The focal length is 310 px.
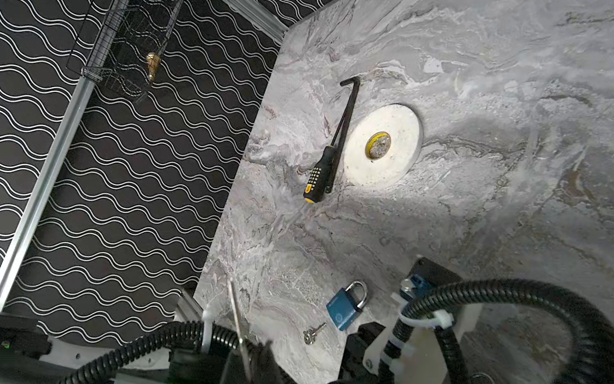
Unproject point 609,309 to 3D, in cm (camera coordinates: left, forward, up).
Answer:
(-21.5, 27.3, -8.0)

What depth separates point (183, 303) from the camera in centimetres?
75.0

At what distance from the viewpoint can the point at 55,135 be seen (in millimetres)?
548

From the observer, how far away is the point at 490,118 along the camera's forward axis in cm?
38.1

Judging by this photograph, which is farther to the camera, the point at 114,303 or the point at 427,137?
the point at 114,303

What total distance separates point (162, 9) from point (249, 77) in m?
0.272

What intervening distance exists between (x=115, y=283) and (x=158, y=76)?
477mm

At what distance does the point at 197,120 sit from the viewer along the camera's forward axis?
77.2cm

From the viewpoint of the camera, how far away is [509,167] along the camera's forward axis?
0.351 m

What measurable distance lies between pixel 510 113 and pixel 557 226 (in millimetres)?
120

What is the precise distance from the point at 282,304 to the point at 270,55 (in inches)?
26.74

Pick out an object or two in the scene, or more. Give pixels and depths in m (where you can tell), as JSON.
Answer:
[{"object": "thin silver key", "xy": [234, 313]}, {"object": "blue padlock", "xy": [345, 306], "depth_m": 0.407}]

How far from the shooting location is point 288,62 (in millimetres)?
780

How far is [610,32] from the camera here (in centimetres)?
33.5

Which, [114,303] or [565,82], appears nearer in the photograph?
[565,82]

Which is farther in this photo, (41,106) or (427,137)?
(41,106)

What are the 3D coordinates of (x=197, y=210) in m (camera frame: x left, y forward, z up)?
(0.297, 0.787, -0.045)

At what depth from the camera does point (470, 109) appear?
400 millimetres
